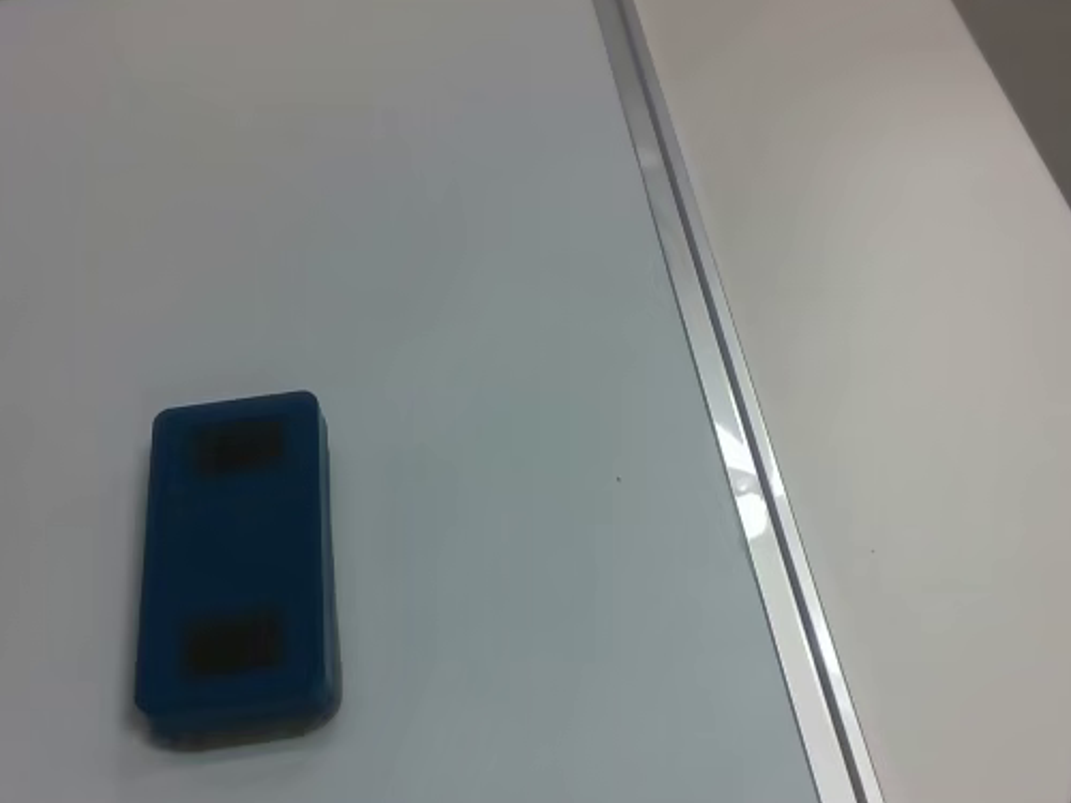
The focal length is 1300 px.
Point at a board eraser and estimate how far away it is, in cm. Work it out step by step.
Location: (236, 609)
Endpoints: (142, 574), (330, 564)
Apparent span = √((330 - 142)² + (574 - 564)²) = 188 px
Real span ≈ 5.6 cm
Depth = focal length · real span / apparent span = 1300 · 5.6 / 188 = 38.7 cm
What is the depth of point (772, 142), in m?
0.54
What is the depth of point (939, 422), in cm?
44.6
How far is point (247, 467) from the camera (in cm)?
41.3
